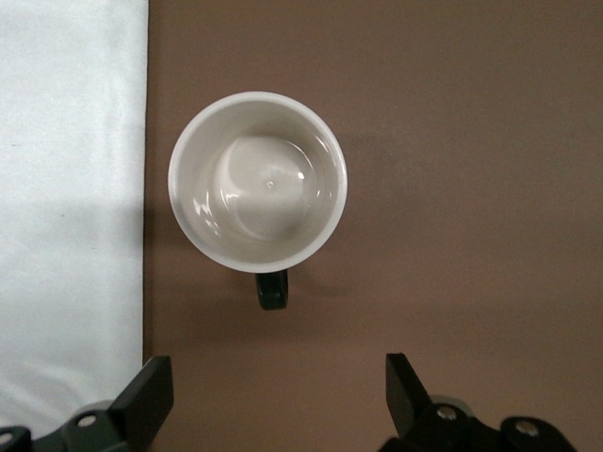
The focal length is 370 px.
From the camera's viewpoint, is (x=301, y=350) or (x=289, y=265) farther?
(x=301, y=350)

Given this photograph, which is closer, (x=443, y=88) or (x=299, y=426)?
(x=443, y=88)

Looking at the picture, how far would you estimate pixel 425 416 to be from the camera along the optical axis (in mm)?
104

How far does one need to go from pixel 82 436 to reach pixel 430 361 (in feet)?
0.861

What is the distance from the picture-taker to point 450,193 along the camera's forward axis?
0.282 metres

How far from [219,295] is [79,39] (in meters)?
0.217

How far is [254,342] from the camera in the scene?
29.3 centimetres

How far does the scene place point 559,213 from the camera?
284 mm

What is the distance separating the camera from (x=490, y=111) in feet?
0.904

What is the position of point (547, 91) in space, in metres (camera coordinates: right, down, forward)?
(0.186, -0.103, 0.274)

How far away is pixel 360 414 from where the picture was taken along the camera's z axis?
0.300 m

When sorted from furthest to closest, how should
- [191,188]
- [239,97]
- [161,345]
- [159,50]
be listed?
[161,345] > [159,50] > [191,188] > [239,97]

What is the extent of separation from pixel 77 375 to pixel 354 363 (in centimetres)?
22.4

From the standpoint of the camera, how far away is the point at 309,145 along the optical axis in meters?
0.259

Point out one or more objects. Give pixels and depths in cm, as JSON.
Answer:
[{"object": "mug", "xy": [257, 180], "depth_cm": 27.8}]

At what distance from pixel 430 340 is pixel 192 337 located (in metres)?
0.192

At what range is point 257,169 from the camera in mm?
277

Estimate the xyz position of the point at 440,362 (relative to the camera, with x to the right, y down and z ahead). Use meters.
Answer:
(0.112, 0.110, 0.296)
